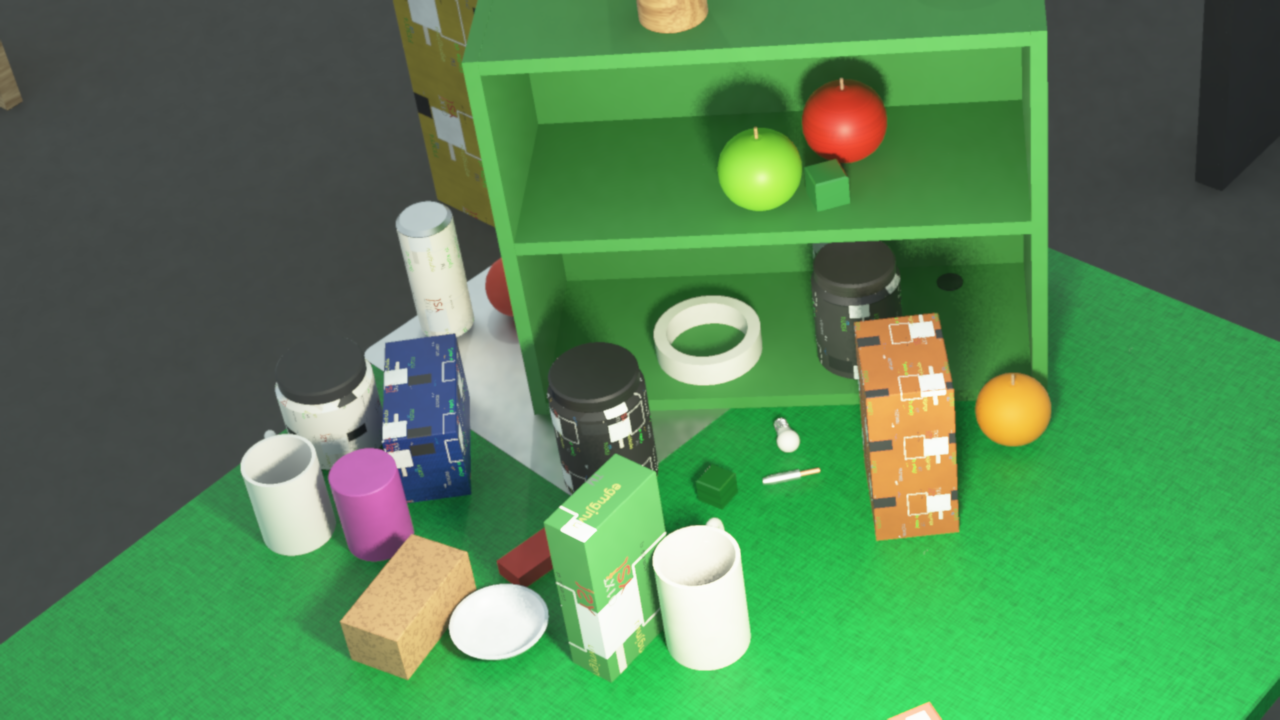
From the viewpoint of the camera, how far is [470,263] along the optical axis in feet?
12.29

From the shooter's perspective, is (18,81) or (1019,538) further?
(18,81)

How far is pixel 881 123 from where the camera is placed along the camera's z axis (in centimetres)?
191.5

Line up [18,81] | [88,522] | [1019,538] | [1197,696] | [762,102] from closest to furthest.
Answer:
[1197,696] < [1019,538] < [762,102] < [88,522] < [18,81]

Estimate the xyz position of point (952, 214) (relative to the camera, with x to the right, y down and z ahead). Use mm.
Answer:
(263, -123, 1874)

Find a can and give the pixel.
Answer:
(435, 269)

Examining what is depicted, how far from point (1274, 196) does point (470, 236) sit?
133.7 cm

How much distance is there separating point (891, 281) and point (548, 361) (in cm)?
33.1

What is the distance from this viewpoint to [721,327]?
209.0 centimetres

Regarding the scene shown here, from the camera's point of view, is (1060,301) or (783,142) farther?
(1060,301)

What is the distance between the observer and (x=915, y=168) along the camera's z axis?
6.328ft

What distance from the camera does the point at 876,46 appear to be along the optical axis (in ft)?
5.75

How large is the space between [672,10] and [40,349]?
2203 millimetres

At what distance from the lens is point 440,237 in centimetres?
206.4

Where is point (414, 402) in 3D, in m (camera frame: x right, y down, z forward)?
(-0.199, 0.038, 1.963)

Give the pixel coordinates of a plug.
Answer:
(787,476)

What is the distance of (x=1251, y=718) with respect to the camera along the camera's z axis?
1.71 metres

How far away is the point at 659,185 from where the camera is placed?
76.97 inches

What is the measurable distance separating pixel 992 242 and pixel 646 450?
41.5 centimetres
